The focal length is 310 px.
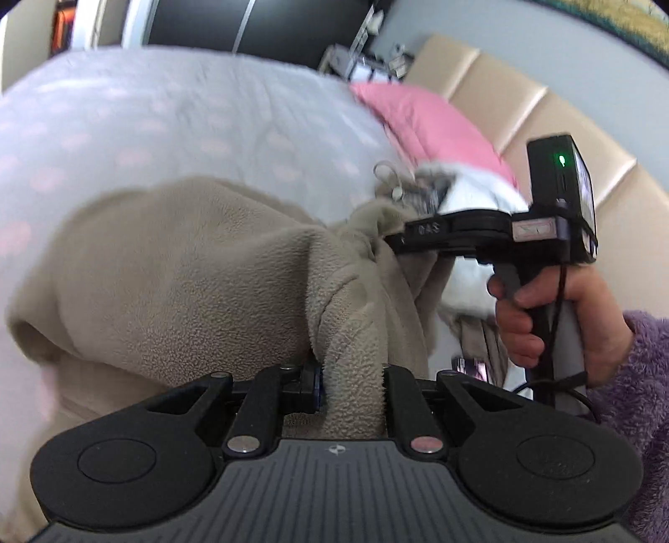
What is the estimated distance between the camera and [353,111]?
109.4 cm

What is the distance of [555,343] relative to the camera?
176mm

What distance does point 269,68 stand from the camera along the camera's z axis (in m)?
1.14

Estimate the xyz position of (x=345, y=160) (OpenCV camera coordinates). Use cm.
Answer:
(2.4, -30.8, 77.8)

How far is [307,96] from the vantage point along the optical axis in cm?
102.4

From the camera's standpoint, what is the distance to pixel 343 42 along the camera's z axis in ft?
6.45

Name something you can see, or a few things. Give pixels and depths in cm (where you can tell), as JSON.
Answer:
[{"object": "beige fleece garment", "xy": [188, 267]}, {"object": "beige padded headboard", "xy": [543, 109], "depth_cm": 85.8}]

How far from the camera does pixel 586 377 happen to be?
0.527ft

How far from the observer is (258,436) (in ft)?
0.21

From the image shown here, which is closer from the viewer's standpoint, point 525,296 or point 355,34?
point 525,296

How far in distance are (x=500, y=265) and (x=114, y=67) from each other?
4.277 feet

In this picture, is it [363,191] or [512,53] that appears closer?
[363,191]

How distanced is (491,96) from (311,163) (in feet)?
3.19

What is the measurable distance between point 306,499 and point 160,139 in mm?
700

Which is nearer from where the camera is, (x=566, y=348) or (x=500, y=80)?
(x=566, y=348)

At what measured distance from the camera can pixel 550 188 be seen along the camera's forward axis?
173mm

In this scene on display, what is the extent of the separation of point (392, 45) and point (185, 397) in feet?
8.24

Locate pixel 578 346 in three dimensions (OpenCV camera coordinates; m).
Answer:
(0.173, 0.049, 0.170)
